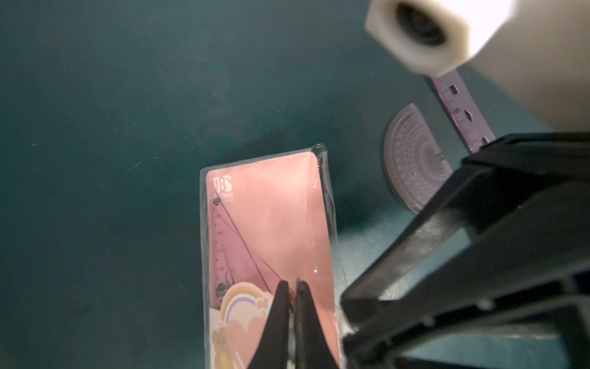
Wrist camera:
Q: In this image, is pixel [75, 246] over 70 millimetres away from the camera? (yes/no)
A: Yes.
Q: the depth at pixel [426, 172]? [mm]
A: 168 millimetres, roughly.
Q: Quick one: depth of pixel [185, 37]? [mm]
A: Around 154 millimetres.
